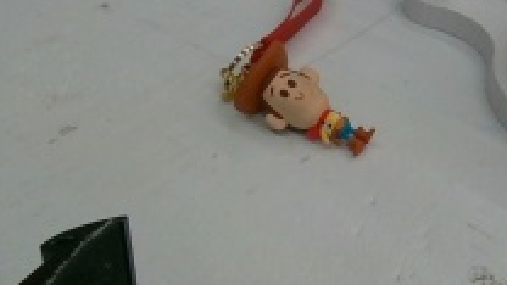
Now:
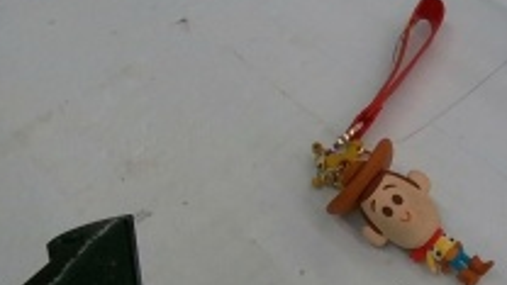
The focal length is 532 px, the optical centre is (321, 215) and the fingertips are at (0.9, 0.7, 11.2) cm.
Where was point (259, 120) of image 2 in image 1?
[174, 63]
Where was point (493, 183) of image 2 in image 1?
[374, 91]
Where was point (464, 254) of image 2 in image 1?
[351, 127]
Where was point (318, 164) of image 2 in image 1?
[226, 82]
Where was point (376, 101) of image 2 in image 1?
[272, 33]
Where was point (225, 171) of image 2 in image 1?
[144, 97]
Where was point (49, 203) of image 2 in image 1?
out of view
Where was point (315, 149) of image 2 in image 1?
[223, 74]
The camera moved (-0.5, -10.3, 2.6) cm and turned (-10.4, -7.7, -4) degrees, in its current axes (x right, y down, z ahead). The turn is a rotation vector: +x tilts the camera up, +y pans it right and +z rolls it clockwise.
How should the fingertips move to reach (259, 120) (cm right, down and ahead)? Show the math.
Same point in image 1: (174, 63)
Lens distortion: small
Corrected for the turn = (174, 63) rotated by (10.4, 7.7, 4) degrees = (256, -51)
Disparity in y = -51 − 120 = -171 px
Pixels from centre = -51 − 215 = -266 px
Depth = (focal length × move down − pixels from centre × move ahead) / disparity = (532 × (-10.3) − (-266) × 2.6) / (-171) = (-5479.6 − (-691.6)) / (-171) = -4788 / (-171) = 28.0 cm
Right of the camera = (x − centre x) × depth / focal length = (259 − 321) × 28.0 / 532 = -3.3 cm
Down from the camera = (y − centre y) × depth / focal length = (120 − 215) × 28.0 / 532 = -5.0 cm
Offset = (right, down, depth) − fingertips = (-3.3, -5.0, 28.0) − (0.9, 0.7, 11.2) = (-4.2, -5.7, 16.8) cm
If I closed now, would that point be between the fingertips? no
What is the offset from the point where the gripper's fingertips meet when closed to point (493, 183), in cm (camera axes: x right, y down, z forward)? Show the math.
Same point in image 1: (374, 91)
Lens distortion: small
Corrected for the turn = (374, 91) rotated by (10.4, 7.7, 4) degrees = (466, -14)
Disparity in y = -14 − 183 = -197 px
Pixels from centre = -14 − 215 = -229 px
Depth = (focal length × move down − pixels from centre × move ahead) / disparity = (532 × (-10.3) − (-229) × 2.6) / (-197) = (-5479.6 − (-595.4)) / (-197) = -4884.2 / (-197) = 24.8 cm
Right of the camera = (x − centre x) × depth / focal length = (493 − 321) × 24.8 / 532 = 8.0 cm
Down from the camera = (y − centre y) × depth / focal length = (183 − 215) × 24.8 / 532 = -1.5 cm
Offset = (right, down, depth) − fingertips = (8.0, -1.5, 24.8) − (0.9, 0.7, 11.2) = (7.1, -2.2, 13.6) cm
If I closed now, would that point be between the fingertips? no
